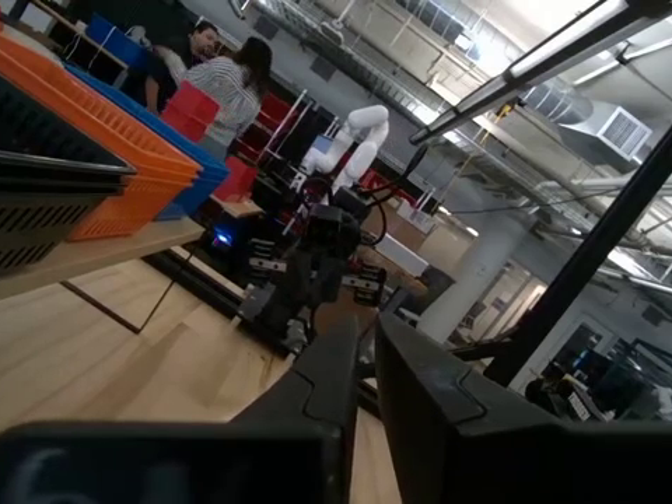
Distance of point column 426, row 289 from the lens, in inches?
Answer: ~97.6 in
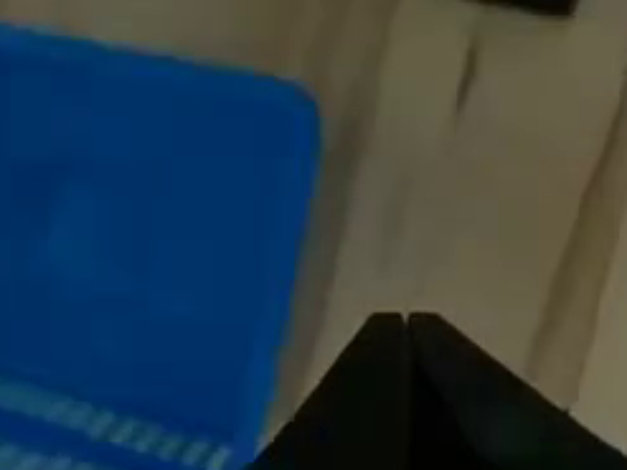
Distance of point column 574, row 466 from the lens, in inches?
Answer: ~2.6 in
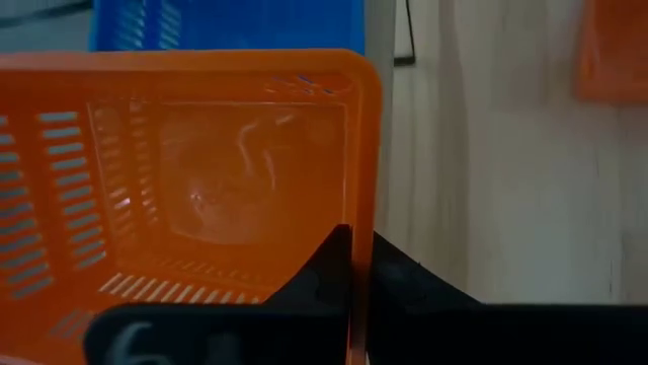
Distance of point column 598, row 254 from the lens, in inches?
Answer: ~10.1 in
